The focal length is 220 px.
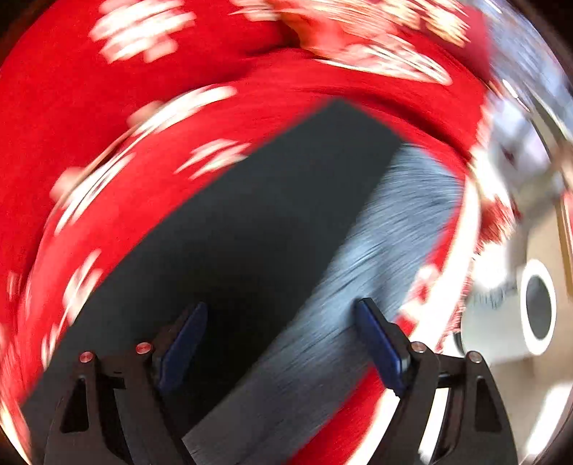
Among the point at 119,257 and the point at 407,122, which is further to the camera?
the point at 407,122

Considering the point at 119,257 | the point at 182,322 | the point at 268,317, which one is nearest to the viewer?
the point at 182,322

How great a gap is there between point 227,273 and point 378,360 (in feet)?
0.286

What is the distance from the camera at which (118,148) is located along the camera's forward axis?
0.991ft

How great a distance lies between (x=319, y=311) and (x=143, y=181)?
0.745ft

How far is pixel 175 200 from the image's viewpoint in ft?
0.575

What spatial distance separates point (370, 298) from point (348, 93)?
307mm

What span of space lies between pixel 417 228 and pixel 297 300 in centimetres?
9.8

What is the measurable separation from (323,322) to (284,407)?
48 millimetres

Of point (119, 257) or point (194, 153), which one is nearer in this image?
point (119, 257)

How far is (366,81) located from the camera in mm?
288

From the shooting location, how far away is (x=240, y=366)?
0.092 meters

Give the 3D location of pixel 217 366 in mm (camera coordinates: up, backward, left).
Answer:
(-66, -92, 34)

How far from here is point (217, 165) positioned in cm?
19.0

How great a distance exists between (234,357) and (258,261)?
53 mm

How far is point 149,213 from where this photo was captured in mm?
173

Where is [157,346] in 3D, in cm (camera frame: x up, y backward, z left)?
(-4.2, -6.5, 4.8)

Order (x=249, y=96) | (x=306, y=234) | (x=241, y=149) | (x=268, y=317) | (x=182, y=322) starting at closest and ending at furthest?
(x=182, y=322) → (x=268, y=317) → (x=306, y=234) → (x=241, y=149) → (x=249, y=96)

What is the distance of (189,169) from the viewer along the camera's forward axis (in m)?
0.197

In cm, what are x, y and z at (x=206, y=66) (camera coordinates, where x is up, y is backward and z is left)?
(33.1, -32.7, 15.5)

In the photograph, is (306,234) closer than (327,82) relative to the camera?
Yes

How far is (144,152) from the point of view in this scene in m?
0.253

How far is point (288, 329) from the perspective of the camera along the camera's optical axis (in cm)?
10.1
